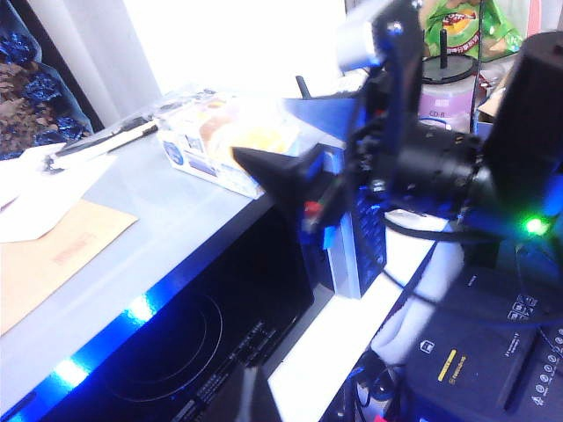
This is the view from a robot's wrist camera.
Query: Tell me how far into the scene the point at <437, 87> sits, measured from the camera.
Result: I'd say 0.836 metres.
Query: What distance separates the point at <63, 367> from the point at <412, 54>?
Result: Approximately 0.287 metres.
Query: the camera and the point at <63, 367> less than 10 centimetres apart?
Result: No.
